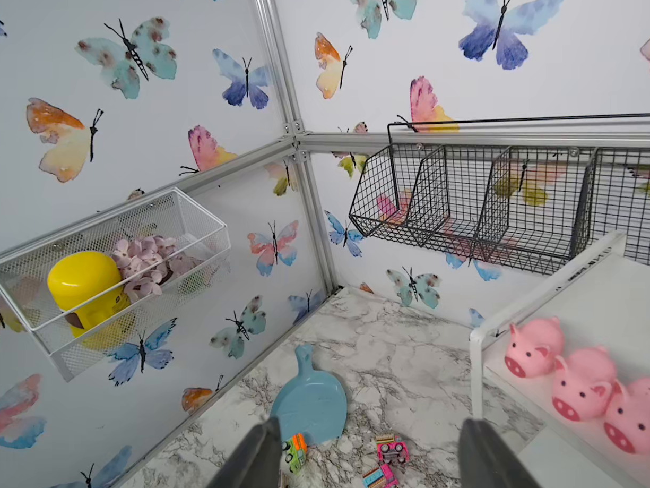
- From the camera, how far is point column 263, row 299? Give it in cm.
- 89.6 cm.
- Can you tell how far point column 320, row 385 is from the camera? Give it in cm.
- 70.8 cm.
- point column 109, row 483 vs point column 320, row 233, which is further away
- Point column 320, row 233.
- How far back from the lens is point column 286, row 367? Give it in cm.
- 78.7 cm.
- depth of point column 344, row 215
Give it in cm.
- 87.4 cm.
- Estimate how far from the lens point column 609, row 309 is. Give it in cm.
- 27.4 cm.
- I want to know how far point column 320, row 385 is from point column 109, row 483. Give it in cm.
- 42.5 cm.
